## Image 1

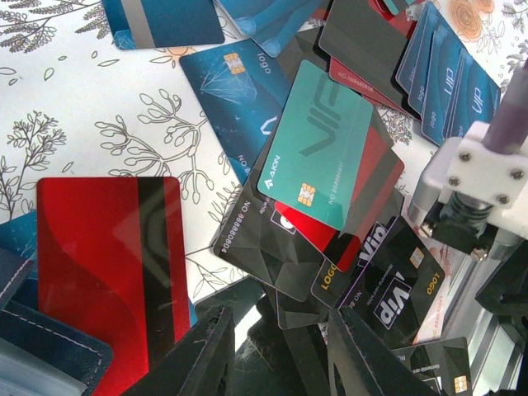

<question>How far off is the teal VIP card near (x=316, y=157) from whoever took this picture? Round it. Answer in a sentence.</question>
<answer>The camera is 19 cm from the teal VIP card near (x=316, y=157).</answer>
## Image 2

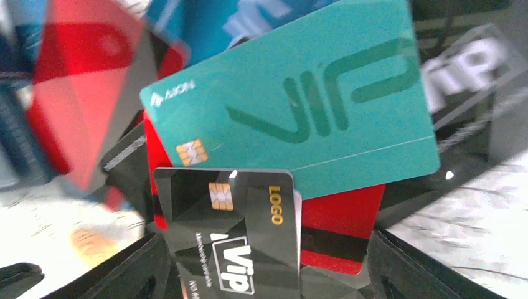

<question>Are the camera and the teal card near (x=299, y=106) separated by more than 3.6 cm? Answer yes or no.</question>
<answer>Yes</answer>
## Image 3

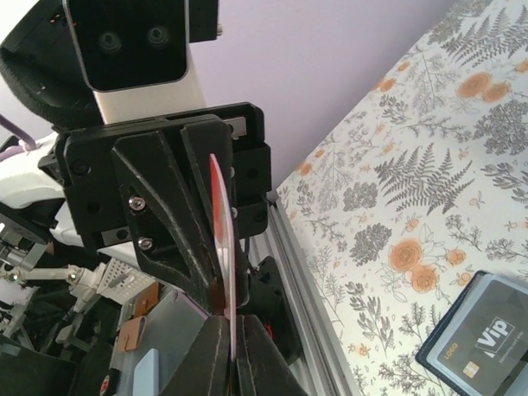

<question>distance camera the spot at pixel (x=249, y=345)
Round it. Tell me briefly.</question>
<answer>7 cm, roughly.</answer>
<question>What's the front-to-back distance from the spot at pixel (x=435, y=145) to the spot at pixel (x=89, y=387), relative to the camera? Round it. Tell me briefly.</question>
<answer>Roughly 129 cm.</answer>
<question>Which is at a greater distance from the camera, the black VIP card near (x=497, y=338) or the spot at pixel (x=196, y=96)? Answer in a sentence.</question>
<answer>I think the black VIP card near (x=497, y=338).</answer>
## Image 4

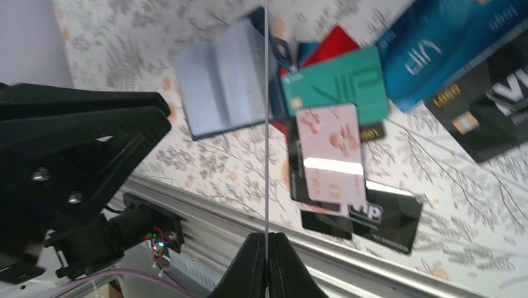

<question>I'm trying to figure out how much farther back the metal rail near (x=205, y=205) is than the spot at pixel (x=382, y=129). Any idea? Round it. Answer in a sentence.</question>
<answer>It's 18 cm deeper.</answer>
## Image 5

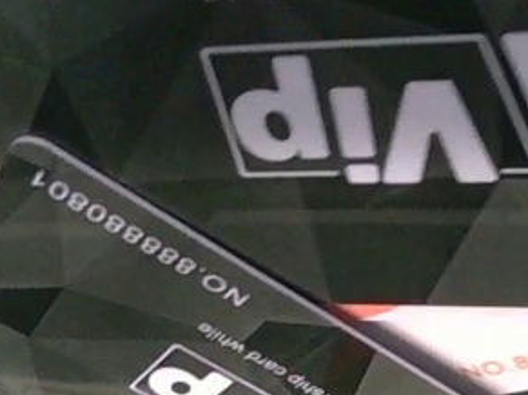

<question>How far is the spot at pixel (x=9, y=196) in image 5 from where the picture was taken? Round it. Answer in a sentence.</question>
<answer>That's 9 cm.</answer>
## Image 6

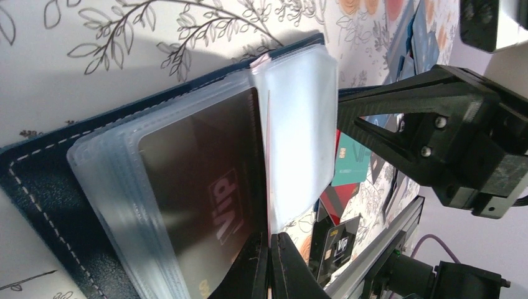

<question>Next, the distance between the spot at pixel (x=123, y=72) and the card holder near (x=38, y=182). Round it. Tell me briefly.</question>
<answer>Roughly 4 cm.</answer>
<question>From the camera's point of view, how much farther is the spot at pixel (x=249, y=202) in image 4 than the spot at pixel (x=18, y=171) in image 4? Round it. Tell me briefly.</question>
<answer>20 cm farther.</answer>
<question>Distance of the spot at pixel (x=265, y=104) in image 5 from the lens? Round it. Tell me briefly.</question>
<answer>8 cm or so.</answer>
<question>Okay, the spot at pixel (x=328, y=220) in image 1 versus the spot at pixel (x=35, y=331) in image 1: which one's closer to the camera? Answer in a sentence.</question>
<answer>That's the spot at pixel (x=35, y=331) in image 1.</answer>
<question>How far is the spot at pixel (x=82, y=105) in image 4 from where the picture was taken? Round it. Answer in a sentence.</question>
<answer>The spot at pixel (x=82, y=105) in image 4 sits about 14 cm away.</answer>
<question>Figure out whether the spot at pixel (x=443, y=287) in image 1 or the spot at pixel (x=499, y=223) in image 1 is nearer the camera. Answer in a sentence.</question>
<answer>The spot at pixel (x=499, y=223) in image 1 is in front.</answer>
